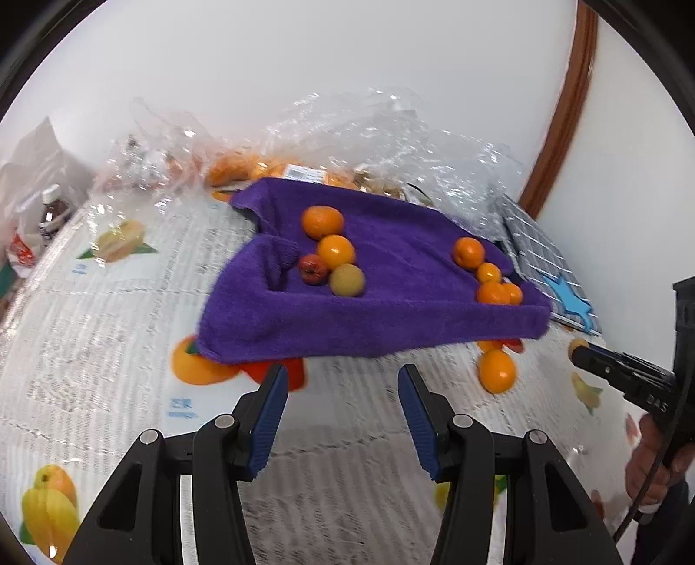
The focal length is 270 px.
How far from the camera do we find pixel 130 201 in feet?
0.635

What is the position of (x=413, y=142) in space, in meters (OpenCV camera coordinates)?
(0.117, -0.267, 0.379)

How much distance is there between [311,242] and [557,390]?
0.310m

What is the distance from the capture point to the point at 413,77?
357 mm

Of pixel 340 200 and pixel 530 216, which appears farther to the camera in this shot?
pixel 530 216

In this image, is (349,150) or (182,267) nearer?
(182,267)

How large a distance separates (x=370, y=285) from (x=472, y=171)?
0.306 m

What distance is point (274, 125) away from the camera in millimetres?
334

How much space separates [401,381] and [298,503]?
0.077 metres

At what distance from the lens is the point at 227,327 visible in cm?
14.5

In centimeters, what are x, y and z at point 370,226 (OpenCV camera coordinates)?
(3.5, -9.7, 33.1)

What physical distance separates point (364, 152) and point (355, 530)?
1.535 ft

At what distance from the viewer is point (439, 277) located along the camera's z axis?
28.4cm

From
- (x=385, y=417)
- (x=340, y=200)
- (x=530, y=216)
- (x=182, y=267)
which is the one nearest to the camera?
(x=385, y=417)

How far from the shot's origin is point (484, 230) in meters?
0.369

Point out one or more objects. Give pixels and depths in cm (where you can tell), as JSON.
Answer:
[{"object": "loose orange", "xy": [495, 370], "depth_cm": 18.0}, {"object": "towel", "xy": [369, 313], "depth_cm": 16.7}, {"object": "fruit-print tablecloth", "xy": [109, 331]}]

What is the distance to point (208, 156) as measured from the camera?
0.279 m

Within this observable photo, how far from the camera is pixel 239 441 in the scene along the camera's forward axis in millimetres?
68
